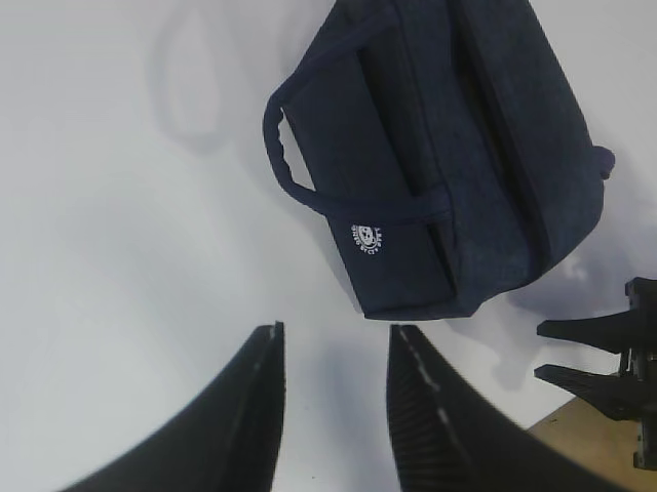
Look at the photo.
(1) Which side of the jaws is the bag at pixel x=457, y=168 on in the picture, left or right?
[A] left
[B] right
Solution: B
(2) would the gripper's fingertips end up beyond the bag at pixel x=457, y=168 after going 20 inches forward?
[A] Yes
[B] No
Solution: A
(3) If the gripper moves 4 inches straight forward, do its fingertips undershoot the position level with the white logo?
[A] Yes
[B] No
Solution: A
